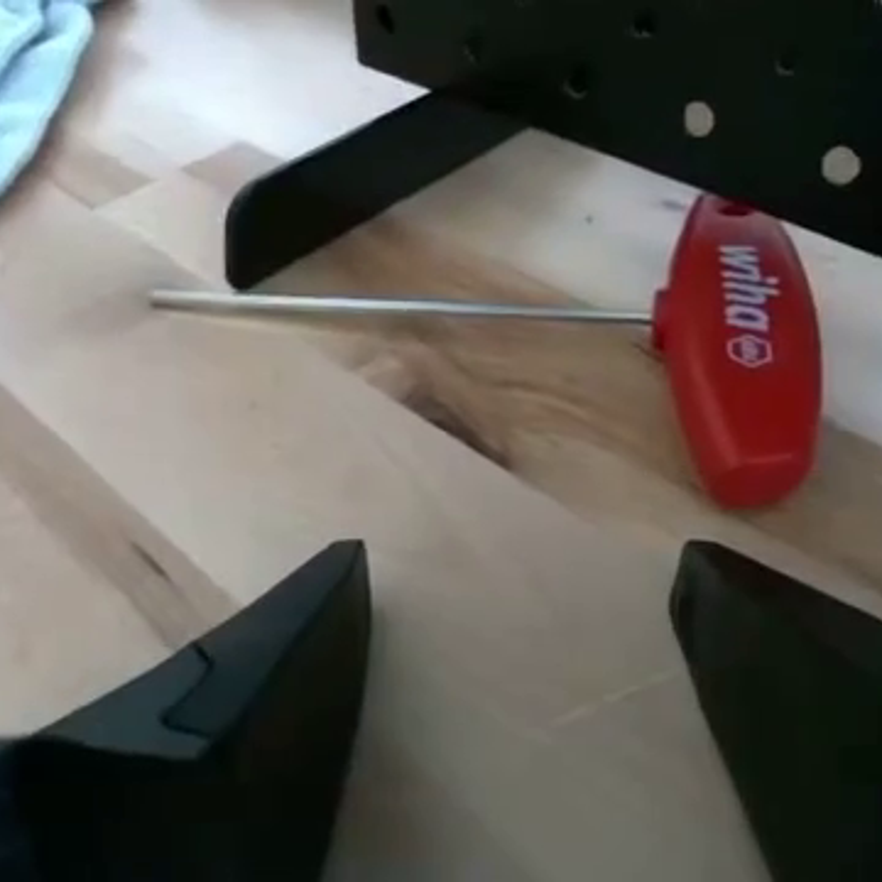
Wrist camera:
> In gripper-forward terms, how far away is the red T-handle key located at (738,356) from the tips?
About 0.5 inches.
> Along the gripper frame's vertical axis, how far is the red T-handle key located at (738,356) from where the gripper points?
For the arm to point straight at the red T-handle key located at (738,356), its up/down shift in the gripper's frame is 1.1 inches up.
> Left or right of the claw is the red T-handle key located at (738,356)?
It's right for the red T-handle key located at (738,356).
